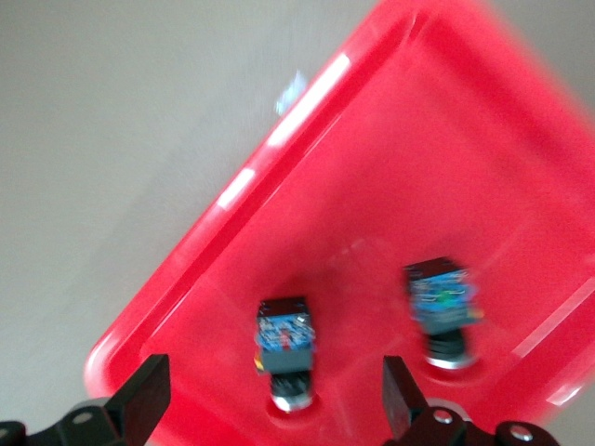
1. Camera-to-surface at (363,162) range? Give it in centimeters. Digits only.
23.1
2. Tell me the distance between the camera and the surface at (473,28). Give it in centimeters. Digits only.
19.6
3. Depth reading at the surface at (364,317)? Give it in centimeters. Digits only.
25.5
